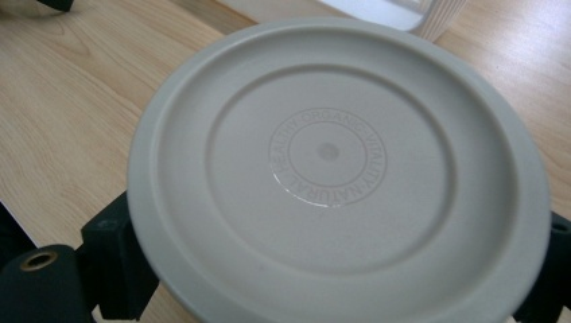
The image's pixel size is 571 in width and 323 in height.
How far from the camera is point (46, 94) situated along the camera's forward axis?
0.665ft

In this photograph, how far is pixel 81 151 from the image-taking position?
0.582 ft

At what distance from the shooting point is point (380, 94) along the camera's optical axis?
0.086m

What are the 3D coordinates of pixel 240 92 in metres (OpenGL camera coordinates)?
(-0.013, 0.020, -0.085)

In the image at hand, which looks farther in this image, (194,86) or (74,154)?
(74,154)

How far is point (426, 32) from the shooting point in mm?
185

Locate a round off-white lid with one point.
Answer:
(330, 155)

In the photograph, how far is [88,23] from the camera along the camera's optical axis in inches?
9.82

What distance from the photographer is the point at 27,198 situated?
160 millimetres

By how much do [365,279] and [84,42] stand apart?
279 millimetres

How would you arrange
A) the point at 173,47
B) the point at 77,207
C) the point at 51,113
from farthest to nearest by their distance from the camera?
the point at 173,47, the point at 51,113, the point at 77,207

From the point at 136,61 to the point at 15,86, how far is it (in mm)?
83

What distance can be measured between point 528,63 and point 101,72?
0.332 metres

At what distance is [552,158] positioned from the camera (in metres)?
0.182

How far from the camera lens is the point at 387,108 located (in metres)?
0.085

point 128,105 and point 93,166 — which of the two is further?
point 128,105

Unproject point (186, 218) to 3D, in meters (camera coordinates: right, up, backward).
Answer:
(-0.022, -0.013, -0.065)

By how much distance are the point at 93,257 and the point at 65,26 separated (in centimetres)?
26.9
